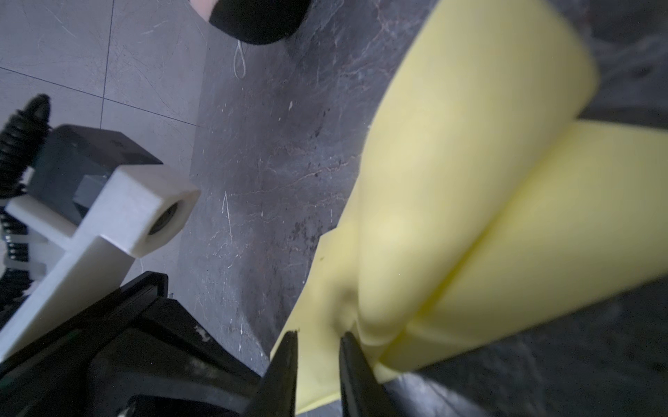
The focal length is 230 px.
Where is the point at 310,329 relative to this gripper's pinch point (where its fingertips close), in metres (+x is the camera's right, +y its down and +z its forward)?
(-0.003, 0.004, 0.019)

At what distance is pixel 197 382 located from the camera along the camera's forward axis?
0.105 m

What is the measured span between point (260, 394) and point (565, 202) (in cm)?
8.4

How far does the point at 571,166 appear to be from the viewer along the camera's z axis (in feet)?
0.160

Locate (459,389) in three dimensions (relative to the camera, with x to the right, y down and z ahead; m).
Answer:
(0.038, 0.046, 0.064)

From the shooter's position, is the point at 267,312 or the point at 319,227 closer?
the point at 319,227

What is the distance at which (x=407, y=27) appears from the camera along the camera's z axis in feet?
0.294

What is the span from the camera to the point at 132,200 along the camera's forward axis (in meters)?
0.087

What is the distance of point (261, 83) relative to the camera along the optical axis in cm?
21.5

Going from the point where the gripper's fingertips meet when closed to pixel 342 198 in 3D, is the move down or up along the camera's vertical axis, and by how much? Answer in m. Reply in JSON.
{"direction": "up", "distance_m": 0.055}

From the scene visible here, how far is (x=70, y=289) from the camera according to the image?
96mm

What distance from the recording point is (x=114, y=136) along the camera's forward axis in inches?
4.07

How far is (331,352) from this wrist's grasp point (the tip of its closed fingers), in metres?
0.014

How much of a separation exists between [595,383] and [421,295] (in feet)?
0.115

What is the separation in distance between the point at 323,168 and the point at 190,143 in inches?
23.92

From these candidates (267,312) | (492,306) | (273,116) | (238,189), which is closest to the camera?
(492,306)

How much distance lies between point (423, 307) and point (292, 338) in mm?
48

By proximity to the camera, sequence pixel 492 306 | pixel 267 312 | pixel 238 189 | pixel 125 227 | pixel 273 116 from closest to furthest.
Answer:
pixel 492 306 < pixel 125 227 < pixel 267 312 < pixel 273 116 < pixel 238 189

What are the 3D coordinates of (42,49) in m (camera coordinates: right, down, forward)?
(-0.533, -0.289, 0.451)

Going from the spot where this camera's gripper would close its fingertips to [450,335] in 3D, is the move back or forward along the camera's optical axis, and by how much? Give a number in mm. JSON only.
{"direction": "back", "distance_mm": 28}

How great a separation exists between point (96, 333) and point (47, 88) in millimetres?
630

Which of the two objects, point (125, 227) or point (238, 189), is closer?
point (125, 227)

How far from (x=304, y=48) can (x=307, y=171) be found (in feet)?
0.260

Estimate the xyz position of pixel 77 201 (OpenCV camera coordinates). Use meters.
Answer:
(-0.091, -0.003, 0.088)

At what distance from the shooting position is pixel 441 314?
67mm

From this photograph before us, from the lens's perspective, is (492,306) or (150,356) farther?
(150,356)

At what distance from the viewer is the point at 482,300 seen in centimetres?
6.0
